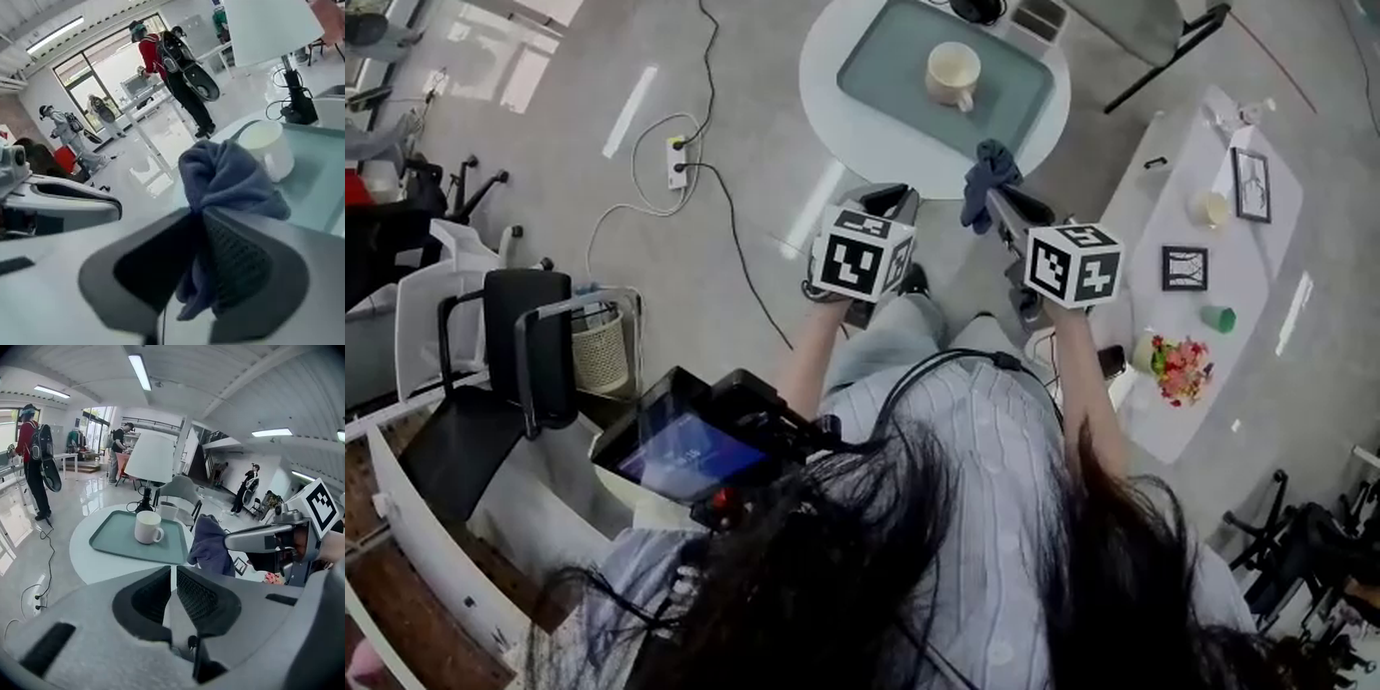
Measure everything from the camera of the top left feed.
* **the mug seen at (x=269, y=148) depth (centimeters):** 26
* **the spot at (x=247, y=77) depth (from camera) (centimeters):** 272
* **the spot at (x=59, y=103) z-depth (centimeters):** 382
